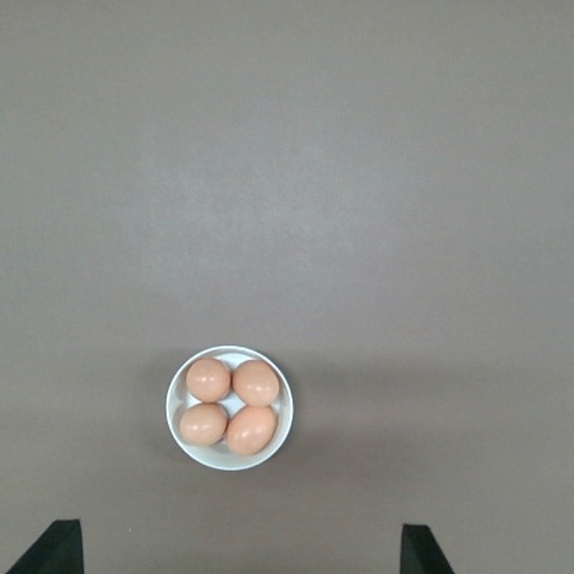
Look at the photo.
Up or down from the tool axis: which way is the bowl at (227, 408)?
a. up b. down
b.
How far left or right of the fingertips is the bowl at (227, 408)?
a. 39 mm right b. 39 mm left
b.
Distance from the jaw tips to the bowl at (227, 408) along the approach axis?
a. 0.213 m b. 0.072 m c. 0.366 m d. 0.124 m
c.
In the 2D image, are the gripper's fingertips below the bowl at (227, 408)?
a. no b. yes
b.
